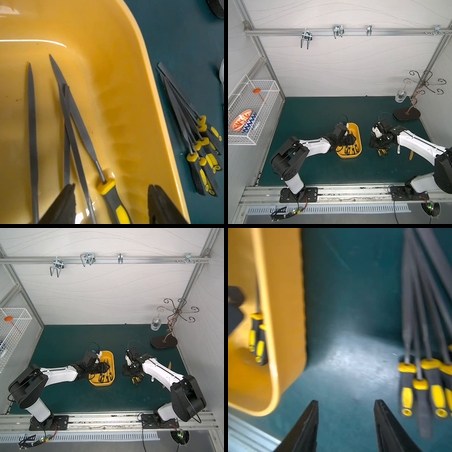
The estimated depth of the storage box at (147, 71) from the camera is 101mm.
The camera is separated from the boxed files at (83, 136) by 139mm.
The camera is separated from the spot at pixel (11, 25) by 111mm.
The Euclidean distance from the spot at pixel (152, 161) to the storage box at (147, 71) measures 61mm.
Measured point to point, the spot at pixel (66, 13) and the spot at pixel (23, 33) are 37mm apart.
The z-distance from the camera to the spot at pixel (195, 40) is 285mm.
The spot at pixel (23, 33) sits 119mm from the camera.
